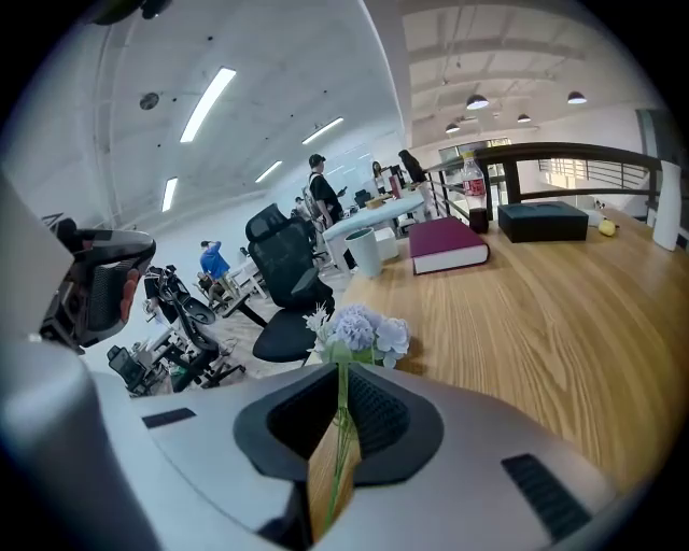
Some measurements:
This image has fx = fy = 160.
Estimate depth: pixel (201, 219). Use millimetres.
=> Approximately 3697 millimetres.
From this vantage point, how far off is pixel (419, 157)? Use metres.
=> About 5.346 metres.
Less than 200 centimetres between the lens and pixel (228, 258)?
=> no
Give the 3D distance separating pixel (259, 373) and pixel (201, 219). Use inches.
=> Roughly 191.3 inches in a straight line.
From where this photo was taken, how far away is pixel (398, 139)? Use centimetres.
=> Roughly 364.0 centimetres.
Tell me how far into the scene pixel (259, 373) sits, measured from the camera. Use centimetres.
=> Estimated at 138.8 centimetres.
